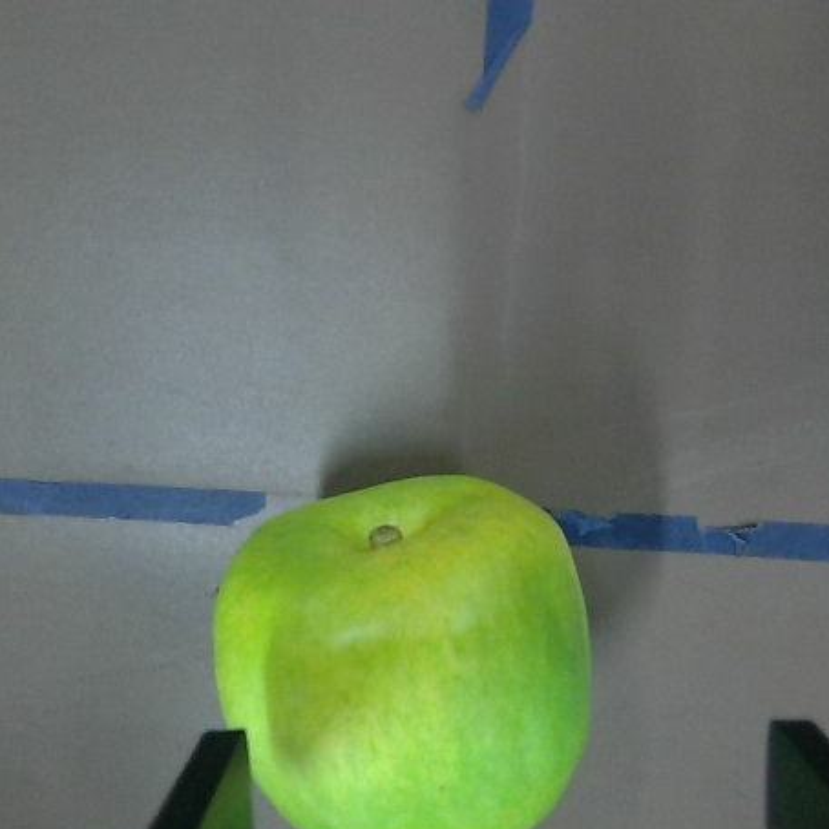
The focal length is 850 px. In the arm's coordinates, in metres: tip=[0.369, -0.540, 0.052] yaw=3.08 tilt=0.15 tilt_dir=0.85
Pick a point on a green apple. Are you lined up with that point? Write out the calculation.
Green apple: pixel (402, 643)
Spot straight below the gripper: (502, 743)
Offset right in the image ≈ -0.017 m
Offset up in the image ≈ 0.022 m
Image right, in the arm's axes = (cos(yaw), sin(yaw)) = (cos(3.08), sin(3.08)) = (-0.998, 0.062)
Image up, in the arm's axes = (-sin(yaw), cos(yaw)) = (-0.062, -0.998)
Move = offset right × image right + offset up × image up = -0.017 × (-0.998, 0.062) + 0.022 × (-0.062, -0.998) = (0.016, -0.023) m
Goal = tip + move = (0.369, -0.540) + (0.016, -0.023) = (0.385, -0.563) m
Length of the move = √(0.016² + (-0.023)²) = 0.028 m
Lined up (within 0.02 m)? 0.028 ≥ 0.02, so no
